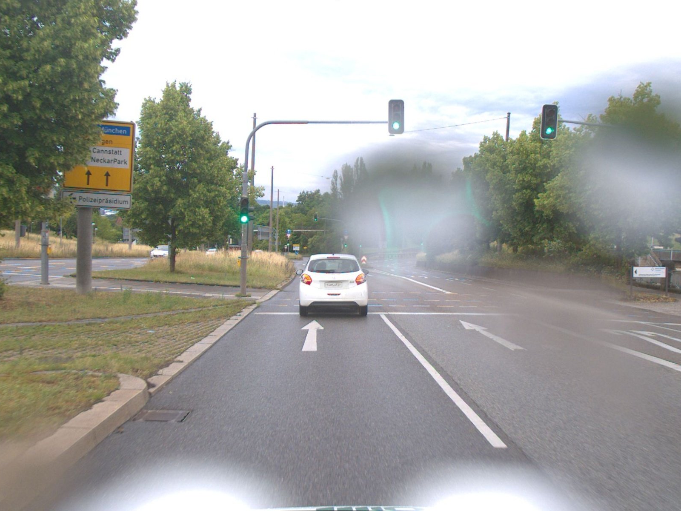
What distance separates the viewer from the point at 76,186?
1816 centimetres

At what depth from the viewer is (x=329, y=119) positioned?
2235 cm

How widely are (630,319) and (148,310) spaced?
38.8 feet

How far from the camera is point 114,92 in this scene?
14172mm

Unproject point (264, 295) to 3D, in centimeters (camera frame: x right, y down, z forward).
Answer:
(-254, 127, 2284)

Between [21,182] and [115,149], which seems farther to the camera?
[115,149]

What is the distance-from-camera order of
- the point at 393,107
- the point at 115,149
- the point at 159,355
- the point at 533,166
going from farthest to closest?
the point at 533,166, the point at 393,107, the point at 115,149, the point at 159,355

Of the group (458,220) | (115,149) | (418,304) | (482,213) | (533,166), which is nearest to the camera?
(115,149)

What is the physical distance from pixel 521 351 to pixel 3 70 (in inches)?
415

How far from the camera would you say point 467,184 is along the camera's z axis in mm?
58970

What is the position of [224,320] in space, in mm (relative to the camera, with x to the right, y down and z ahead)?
(-2480, 1328, 14663)

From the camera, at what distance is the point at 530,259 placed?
4210 centimetres

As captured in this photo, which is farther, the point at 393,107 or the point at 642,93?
the point at 642,93

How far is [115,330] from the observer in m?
12.2

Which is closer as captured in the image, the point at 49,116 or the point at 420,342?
the point at 420,342

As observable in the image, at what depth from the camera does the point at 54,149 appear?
561 inches

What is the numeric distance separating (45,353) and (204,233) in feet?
77.8

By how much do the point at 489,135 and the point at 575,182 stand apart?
102 feet

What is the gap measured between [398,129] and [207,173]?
12.6 metres

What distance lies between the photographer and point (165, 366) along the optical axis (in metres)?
8.75

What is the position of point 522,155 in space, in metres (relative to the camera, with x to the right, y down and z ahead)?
(10.86, -5.71, 41.15)

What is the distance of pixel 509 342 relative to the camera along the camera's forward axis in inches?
454

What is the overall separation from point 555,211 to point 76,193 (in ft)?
96.4
